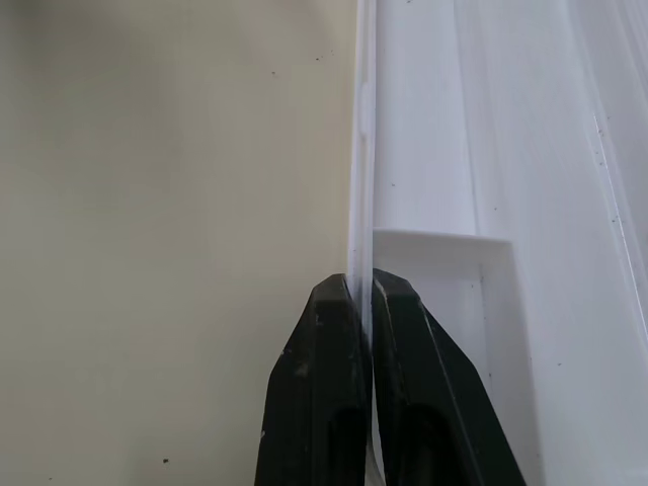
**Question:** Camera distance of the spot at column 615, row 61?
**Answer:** ~145 mm

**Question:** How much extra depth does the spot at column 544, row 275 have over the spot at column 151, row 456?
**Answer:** ~35 mm

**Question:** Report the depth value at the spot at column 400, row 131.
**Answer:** ~126 mm

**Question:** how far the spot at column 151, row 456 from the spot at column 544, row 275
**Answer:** ~111 mm

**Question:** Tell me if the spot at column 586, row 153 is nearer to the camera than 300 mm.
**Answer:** yes

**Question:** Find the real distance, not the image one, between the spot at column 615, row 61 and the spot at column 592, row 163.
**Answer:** ~46 mm

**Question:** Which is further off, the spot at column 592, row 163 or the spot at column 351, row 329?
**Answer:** the spot at column 592, row 163

